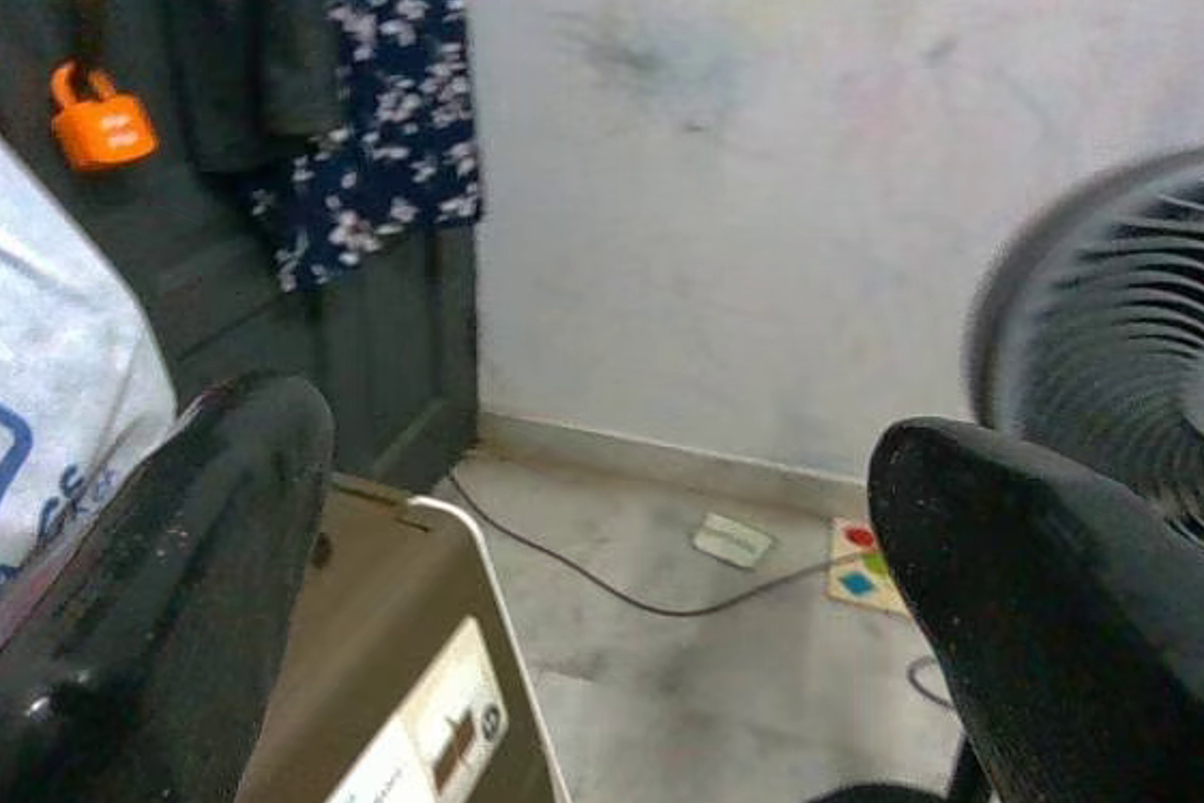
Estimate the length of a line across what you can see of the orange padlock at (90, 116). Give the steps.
Physical size ≈ 6.4 cm
Opposite edges: (56, 134), (130, 97)
Apparent size = √((130 - 56)² + (134 - 97)²) = 83 px
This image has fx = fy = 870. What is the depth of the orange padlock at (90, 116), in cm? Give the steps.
Distance from the camera = focal length · physical size / apparent size = 870 · 6.4 / 83 = 67.1 cm
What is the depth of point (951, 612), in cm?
8.5
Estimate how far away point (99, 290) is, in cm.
33.2
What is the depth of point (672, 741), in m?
1.037
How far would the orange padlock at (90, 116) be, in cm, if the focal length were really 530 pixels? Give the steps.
Distance from the camera = focal length · physical size / apparent size = 530 · 6.4 / 83 = 40.9 cm
